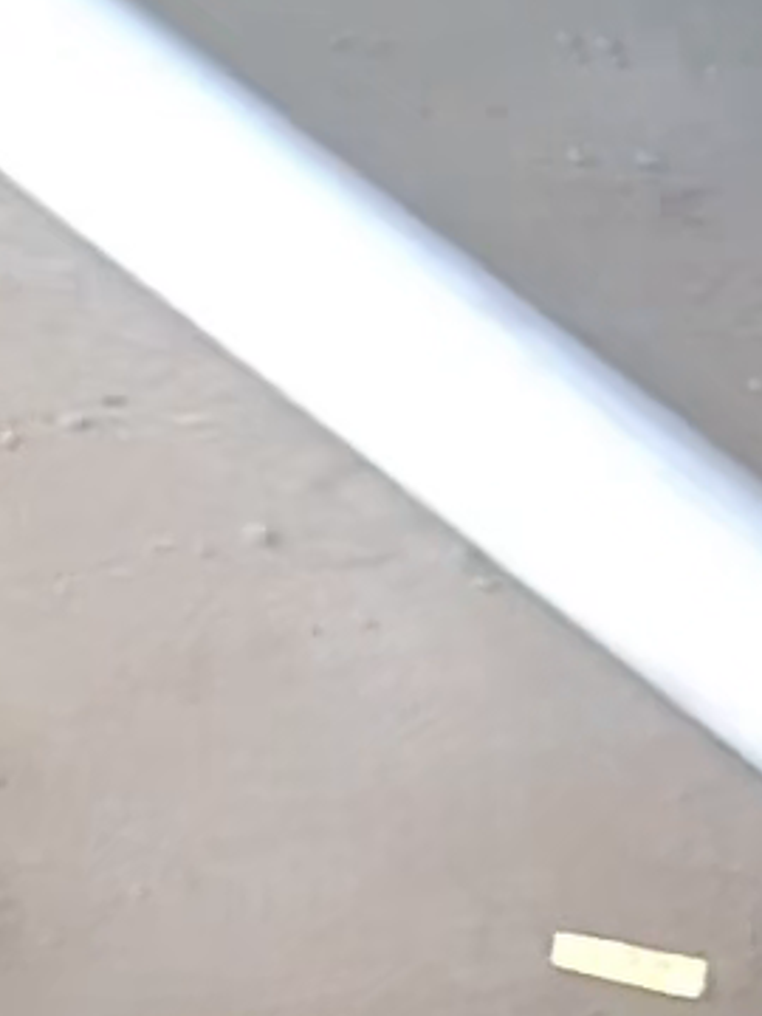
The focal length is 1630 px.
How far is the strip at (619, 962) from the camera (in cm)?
67.1
